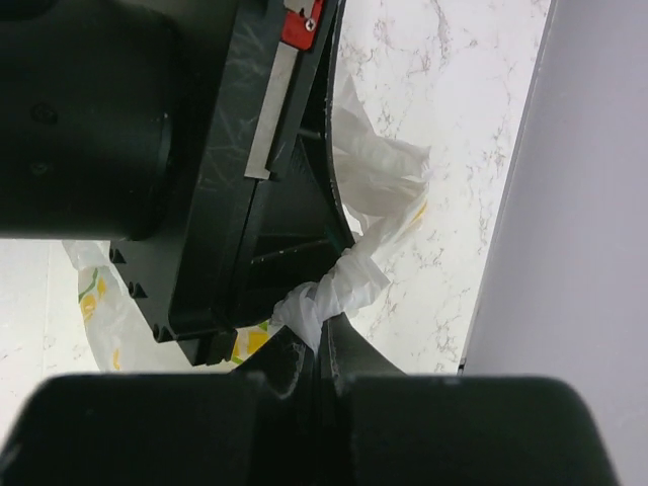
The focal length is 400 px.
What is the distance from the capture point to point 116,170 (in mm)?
79

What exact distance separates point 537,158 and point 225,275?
58.1 cm

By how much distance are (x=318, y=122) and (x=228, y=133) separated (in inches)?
1.59

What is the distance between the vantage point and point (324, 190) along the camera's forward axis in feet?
0.452

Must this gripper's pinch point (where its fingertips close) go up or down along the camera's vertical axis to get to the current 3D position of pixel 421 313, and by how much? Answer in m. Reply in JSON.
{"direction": "down", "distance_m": 0.072}

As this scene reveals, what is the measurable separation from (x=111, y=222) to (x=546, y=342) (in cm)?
59.0

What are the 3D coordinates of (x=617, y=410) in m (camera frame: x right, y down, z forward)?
(0.347, 0.196, 0.461)

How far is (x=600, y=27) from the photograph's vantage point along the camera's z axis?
1.663 ft

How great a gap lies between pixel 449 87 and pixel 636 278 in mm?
311

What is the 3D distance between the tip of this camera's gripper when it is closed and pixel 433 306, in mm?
421

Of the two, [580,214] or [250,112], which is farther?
[580,214]

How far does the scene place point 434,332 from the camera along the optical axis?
1.801 feet

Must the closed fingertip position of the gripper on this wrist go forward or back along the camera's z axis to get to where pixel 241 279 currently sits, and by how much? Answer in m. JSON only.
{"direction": "back", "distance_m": 0.044}

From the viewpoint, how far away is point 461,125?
1.590 feet

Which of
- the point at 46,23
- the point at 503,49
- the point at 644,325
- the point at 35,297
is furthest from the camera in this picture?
the point at 503,49

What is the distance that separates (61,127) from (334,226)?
9.6cm

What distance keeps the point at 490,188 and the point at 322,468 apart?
1.730 feet

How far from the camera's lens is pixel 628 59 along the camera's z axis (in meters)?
0.477

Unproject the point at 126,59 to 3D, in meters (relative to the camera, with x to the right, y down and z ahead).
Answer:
(-0.037, -0.035, 0.074)

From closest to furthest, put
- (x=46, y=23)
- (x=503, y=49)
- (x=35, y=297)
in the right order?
(x=46, y=23) → (x=35, y=297) → (x=503, y=49)

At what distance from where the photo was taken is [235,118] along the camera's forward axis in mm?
78

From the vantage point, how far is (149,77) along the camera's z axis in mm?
76

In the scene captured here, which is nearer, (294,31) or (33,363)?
(294,31)

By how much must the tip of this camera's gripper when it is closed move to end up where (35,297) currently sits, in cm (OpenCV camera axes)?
(-23.8, 2.4, 17.9)

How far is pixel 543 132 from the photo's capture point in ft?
1.815

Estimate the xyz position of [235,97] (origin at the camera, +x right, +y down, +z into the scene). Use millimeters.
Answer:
(-17, -28, 76)

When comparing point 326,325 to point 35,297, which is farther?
point 35,297
